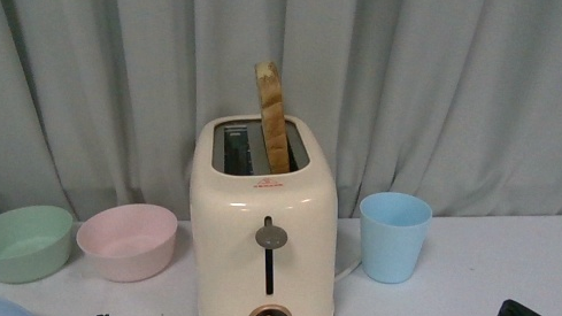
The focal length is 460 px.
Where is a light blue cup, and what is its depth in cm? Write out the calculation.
Location: (409, 214)
Endpoints: (395, 192), (395, 283)
Size in pixels = 283 - 192 = 91 px
Actual size: about 10.3 cm
Distance = focal length * actual size / size in pixels = 460 * 10.3 / 91 = 52.1 cm
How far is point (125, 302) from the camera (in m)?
0.494
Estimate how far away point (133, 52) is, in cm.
48.5
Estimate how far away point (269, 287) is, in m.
0.386
